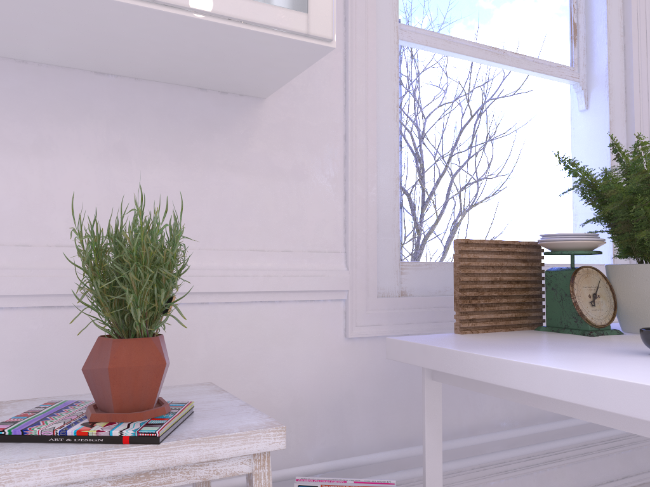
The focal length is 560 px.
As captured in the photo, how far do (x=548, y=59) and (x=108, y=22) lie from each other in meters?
1.80

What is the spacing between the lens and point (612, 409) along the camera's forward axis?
2.65ft

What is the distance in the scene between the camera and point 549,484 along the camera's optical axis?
1911mm

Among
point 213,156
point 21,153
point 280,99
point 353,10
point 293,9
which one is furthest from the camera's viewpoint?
point 353,10

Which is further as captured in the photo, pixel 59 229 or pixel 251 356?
pixel 251 356

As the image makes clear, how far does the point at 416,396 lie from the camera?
1694 mm

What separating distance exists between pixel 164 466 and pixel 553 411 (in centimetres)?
68

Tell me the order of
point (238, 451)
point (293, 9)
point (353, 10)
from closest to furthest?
point (238, 451)
point (293, 9)
point (353, 10)

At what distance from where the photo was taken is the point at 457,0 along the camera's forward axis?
2.04 metres

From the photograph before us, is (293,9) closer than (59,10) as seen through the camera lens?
No

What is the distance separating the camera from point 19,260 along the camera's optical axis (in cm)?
121

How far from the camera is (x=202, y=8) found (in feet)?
3.36

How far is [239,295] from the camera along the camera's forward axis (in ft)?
4.71

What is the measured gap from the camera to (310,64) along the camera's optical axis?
126 centimetres

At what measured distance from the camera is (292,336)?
59.5 inches

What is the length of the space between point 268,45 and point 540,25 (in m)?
1.53

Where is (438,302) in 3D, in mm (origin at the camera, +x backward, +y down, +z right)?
(-1750, 185, 354)

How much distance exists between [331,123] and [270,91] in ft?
0.73

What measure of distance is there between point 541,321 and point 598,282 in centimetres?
18

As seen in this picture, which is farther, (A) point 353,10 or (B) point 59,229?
(A) point 353,10

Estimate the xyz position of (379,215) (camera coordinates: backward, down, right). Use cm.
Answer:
(-170, -9, 17)

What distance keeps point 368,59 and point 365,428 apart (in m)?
1.08

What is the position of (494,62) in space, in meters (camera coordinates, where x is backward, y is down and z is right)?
(-2.09, -0.67, 0.63)
